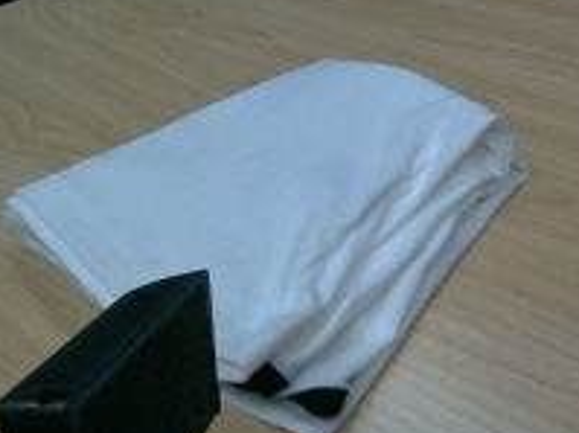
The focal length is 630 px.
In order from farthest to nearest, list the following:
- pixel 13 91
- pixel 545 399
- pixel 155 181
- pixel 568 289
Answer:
pixel 13 91 → pixel 155 181 → pixel 568 289 → pixel 545 399

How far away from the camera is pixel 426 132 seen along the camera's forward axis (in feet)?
0.920

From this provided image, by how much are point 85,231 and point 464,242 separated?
0.154 meters

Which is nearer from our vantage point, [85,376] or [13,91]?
[85,376]

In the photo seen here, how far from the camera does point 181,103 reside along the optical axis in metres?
0.401

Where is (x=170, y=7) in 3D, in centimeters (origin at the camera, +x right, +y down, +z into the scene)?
(-8.8, -16.1, 52.4)

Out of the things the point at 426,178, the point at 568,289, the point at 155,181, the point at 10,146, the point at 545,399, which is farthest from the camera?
the point at 10,146

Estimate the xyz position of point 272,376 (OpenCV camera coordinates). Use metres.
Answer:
(-0.005, 0.052, 0.204)

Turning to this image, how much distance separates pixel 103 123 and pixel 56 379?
0.340 m

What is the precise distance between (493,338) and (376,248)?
5.7 centimetres

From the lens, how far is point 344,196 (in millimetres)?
261

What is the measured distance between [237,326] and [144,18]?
0.358m

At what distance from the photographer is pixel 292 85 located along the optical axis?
1.115 ft

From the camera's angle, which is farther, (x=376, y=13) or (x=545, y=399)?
(x=376, y=13)

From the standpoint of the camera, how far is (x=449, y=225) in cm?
25.8

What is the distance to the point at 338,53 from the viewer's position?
0.426 meters

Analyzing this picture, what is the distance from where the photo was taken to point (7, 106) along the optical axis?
0.427 meters

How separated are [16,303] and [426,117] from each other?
193mm

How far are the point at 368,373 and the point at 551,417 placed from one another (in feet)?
0.213

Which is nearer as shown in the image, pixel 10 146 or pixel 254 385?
pixel 254 385

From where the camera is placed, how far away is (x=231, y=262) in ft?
0.816

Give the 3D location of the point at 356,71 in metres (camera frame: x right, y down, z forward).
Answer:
(0.036, -0.075, 0.333)

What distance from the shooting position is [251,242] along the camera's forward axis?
25.5 centimetres
